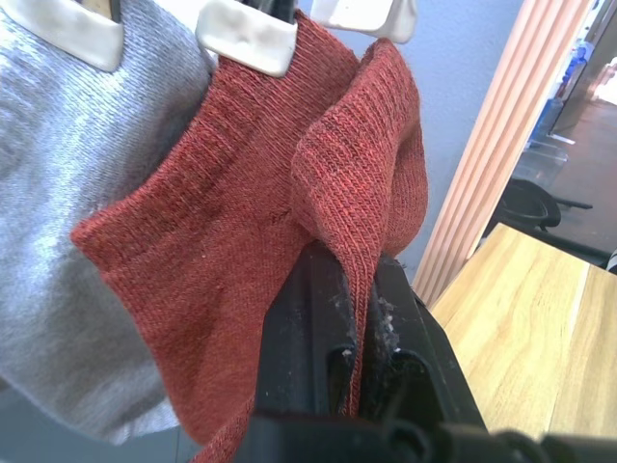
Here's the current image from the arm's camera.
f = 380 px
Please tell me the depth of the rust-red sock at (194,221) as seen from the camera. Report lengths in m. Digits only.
0.095
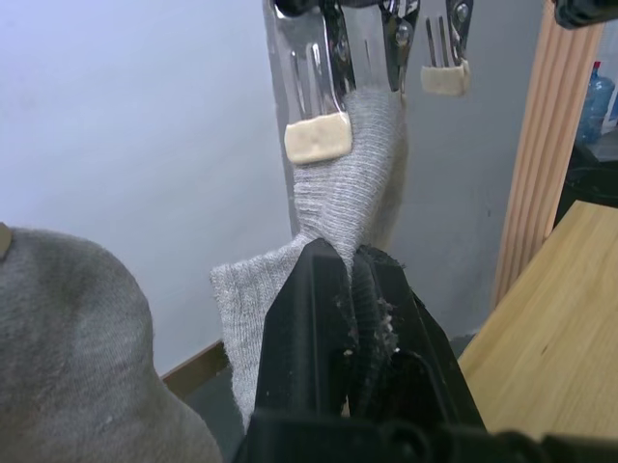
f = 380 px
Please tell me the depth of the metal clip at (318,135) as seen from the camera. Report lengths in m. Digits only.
0.103
